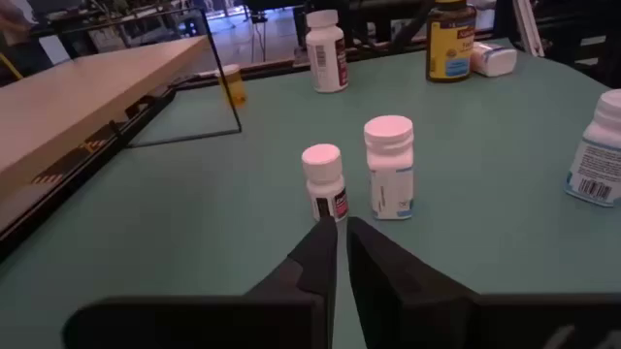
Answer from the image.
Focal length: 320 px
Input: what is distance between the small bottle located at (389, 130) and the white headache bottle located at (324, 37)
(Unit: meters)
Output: 0.339 m.
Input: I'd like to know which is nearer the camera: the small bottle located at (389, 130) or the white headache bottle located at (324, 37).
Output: The small bottle.
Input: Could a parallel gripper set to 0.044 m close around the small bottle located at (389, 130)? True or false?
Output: True.
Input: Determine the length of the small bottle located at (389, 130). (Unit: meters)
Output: 0.086 m.
